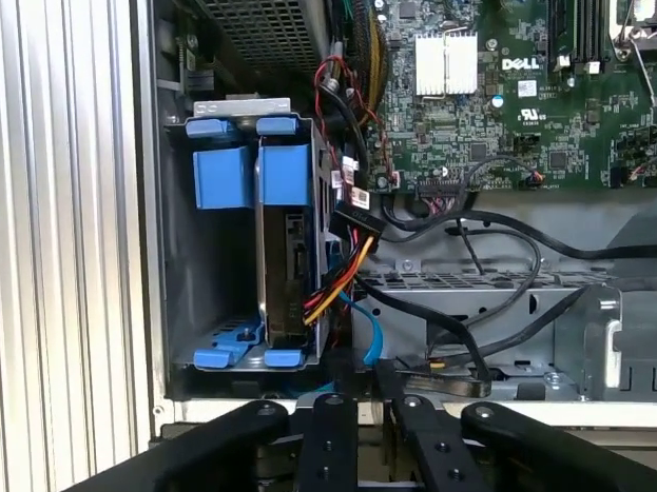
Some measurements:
**In this picture, how far from the camera is pixel [276, 345]?**
around 19 centimetres

**In three-dimensional space, how far apart are pixel [416, 340] and pixel [466, 67]?**
around 20 centimetres

**camera to the disk @ [285, 248] distance pls**
around 19 centimetres

**Which one's nearer, pixel [518, 326] or pixel [466, 67]?**
pixel [518, 326]

**Between pixel [416, 340] and pixel [591, 355], which is further from where the shot was taken?**
pixel [416, 340]

**How much farther from the viewer is pixel [467, 139] than pixel [249, 15]?**
around 10 centimetres

